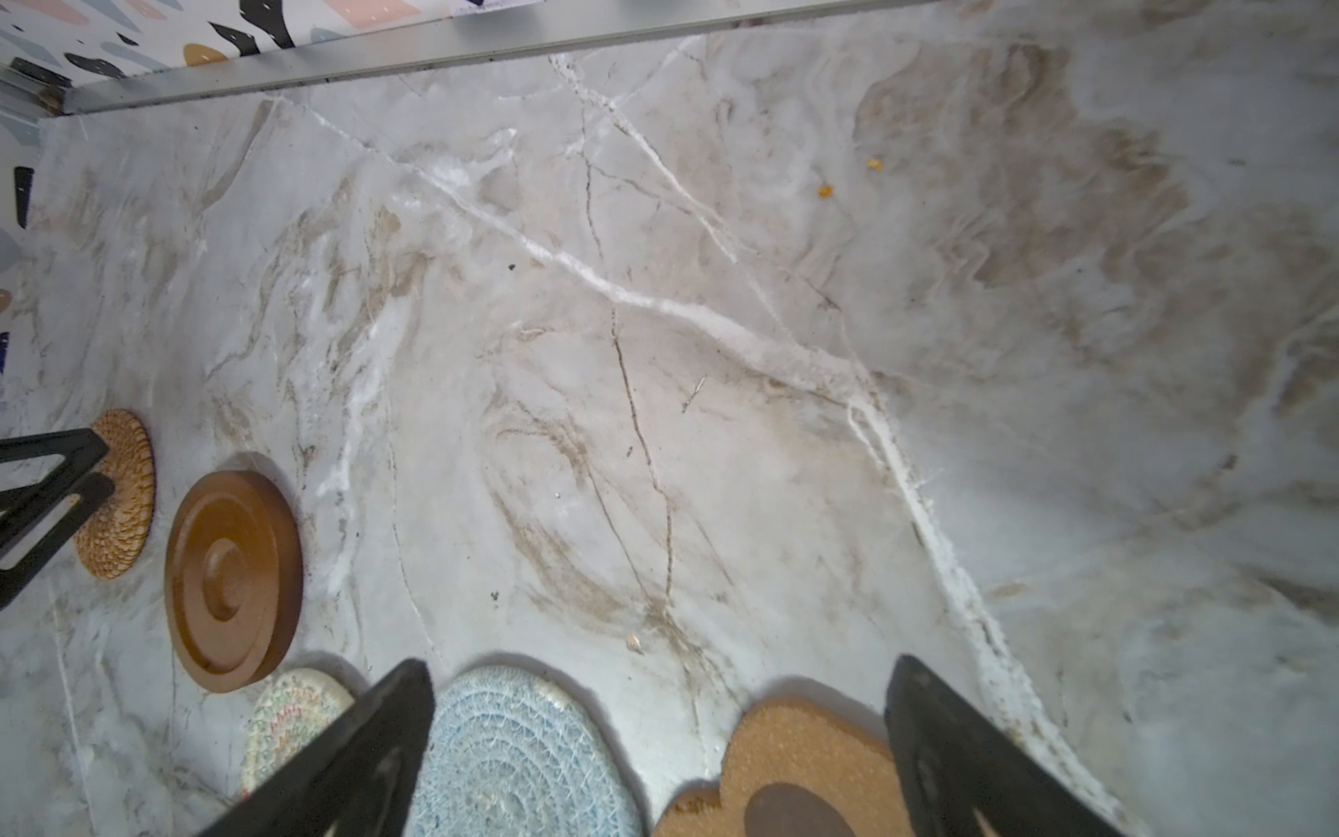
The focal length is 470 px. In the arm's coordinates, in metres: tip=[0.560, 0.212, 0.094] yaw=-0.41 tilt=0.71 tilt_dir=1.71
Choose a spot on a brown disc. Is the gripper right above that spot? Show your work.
Brown disc: at (234, 556)
Spot straight below the gripper: (739, 599)
Gap right in the image ≈ -0.280 m
Gap up in the image ≈ -0.003 m
Image right, in the arm's axes = (cos(yaw), sin(yaw)) = (cos(-0.41), sin(-0.41)) = (0.917, -0.399)
Image up, in the arm's axes = (-sin(yaw), cos(yaw)) = (0.399, 0.917)
Move = gap right * image right + gap up * image up = -0.280 * (0.917, -0.399) + (-0.003) * (0.399, 0.917) = (-0.258, 0.109) m
New position = tip + move = (0.560, 0.212) + (-0.258, 0.109) = (0.302, 0.321) m
Distance to move = sqrt((-0.258)^2 + 0.109^2) = 0.280 m
Lined up (within 0.02 m)? 0.280 >= 0.02, so no
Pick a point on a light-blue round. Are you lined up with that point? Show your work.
Light-blue round: at (518, 771)
Spot straight below the gripper: (739, 599)
Gap right in the image ≈ -0.086 m
Gap up in the image ≈ -0.067 m
Image right, in the arm's axes = (cos(yaw), sin(yaw)) = (cos(-0.41), sin(-0.41)) = (0.917, -0.399)
Image up, in the arm's axes = (-sin(yaw), cos(yaw)) = (0.399, 0.917)
Move = gap right * image right + gap up * image up = -0.086 * (0.917, -0.399) + (-0.067) * (0.399, 0.917) = (-0.106, -0.027) m
New position = tip + move = (0.560, 0.212) + (-0.106, -0.027) = (0.454, 0.185) m
Distance to move = sqrt((-0.106)^2 + (-0.027)^2) = 0.109 m
Lined up (within 0.02 m)? 0.109 >= 0.02, so no
